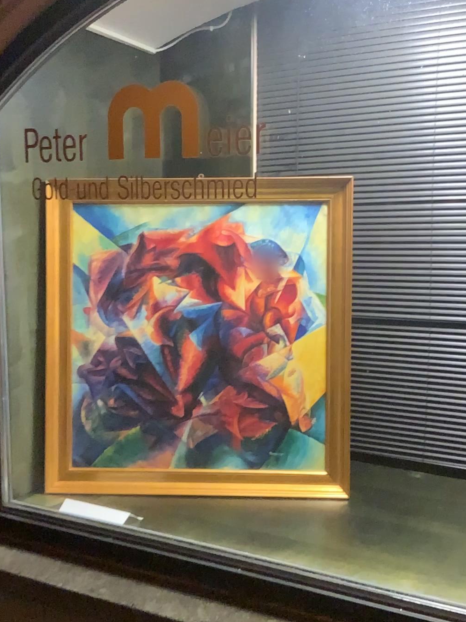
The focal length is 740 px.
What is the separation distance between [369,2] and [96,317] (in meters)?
1.19

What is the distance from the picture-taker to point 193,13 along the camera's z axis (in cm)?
235

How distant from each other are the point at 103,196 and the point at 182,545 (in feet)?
3.06

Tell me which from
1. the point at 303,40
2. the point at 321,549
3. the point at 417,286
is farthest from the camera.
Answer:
the point at 303,40

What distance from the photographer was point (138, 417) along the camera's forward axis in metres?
2.18

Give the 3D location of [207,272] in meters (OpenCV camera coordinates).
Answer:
(-0.07, -0.11, 2.16)

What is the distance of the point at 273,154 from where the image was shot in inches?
89.8

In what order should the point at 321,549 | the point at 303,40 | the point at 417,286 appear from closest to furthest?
the point at 417,286 → the point at 321,549 → the point at 303,40

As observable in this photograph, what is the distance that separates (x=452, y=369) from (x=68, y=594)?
104cm

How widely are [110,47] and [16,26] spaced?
67cm

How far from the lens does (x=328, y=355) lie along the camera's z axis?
1.59 m

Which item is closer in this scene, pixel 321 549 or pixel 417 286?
pixel 417 286

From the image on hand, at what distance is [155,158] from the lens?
2.19 m

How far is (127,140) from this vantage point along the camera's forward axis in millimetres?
2097

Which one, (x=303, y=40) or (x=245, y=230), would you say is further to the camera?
(x=303, y=40)

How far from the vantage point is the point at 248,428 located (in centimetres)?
215

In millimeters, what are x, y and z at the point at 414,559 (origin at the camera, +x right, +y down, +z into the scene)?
(419, 573, 1699)

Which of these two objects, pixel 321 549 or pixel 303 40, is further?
pixel 303 40

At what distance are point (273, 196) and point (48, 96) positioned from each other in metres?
0.87

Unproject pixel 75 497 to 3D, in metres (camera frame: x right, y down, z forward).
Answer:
(-0.44, 0.52, 2.07)

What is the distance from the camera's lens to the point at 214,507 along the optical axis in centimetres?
195

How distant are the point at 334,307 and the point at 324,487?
1.88 feet

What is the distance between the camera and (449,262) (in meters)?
1.37
